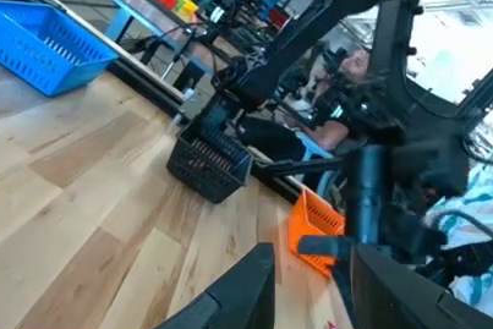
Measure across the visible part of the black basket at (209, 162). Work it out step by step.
Physical size ≈ 10.4 cm
Edges: (177, 140), (243, 184)
Size in pixels = √((243 - 177)² + (184 - 140)²) = 79 px
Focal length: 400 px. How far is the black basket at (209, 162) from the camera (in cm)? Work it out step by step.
Distance from the camera = focal length · physical size / size in pixels = 400 · 10.4 / 79 = 52.7 cm
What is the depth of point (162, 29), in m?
1.678
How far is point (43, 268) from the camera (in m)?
0.289
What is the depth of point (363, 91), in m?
0.468
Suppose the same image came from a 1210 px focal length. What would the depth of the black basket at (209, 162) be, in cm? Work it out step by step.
Distance from the camera = focal length · physical size / size in pixels = 1210 · 10.4 / 79 = 159.3 cm
